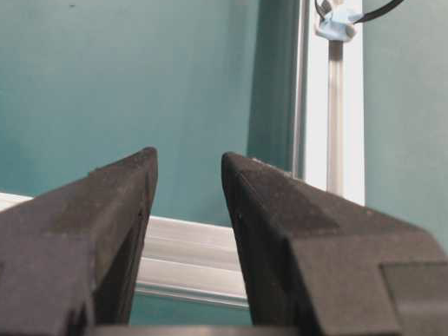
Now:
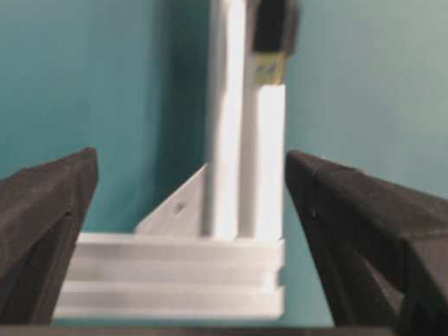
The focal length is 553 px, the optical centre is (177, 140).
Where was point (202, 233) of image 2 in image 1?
hidden
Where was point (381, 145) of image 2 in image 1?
[441, 190]
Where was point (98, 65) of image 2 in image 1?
[198, 97]
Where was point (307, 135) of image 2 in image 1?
[376, 174]
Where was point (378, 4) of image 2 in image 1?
[434, 77]
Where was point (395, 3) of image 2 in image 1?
out of view
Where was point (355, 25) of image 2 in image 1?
[415, 91]
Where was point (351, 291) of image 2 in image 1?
on the gripper
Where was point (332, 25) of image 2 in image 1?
[395, 88]
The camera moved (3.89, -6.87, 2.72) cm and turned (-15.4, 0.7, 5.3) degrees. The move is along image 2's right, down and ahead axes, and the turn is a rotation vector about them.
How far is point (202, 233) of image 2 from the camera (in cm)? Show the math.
Same point in image 1: hidden, so can't triangulate
Depth ≈ 22.9 cm
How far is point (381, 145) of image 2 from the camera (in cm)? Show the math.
Same point in image 1: (441, 190)
Lens distortion: small
Without the rotation = (441, 190) rotated by (15.4, -0.7, -5.3) degrees = (434, 16)
Disparity in y = 16 - 145 = -129 px
Pixels from centre = 16 - 140 = -124 px
Depth = (focal length × move down - pixels from centre × move ahead) / disparity = (553 × (-6.87) - (-124) × 2.72) / (-129) = (-3799.11 - (-337.28)) / (-129) = -3461.83 / (-129) = 26.8 cm
